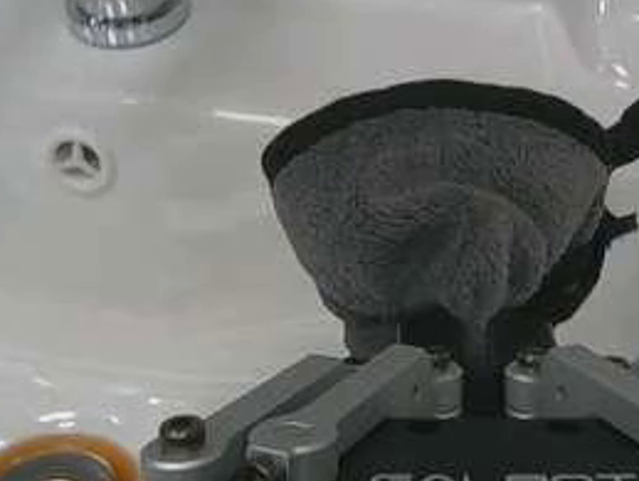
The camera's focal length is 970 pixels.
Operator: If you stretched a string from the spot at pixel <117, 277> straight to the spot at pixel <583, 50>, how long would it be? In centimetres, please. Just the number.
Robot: 21.0
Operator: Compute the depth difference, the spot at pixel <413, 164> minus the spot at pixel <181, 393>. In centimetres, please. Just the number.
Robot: -20.2
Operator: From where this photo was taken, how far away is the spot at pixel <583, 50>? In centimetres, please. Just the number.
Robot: 37.1
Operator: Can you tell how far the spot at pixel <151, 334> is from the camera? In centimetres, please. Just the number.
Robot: 41.5
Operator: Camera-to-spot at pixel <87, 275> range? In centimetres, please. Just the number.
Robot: 41.1
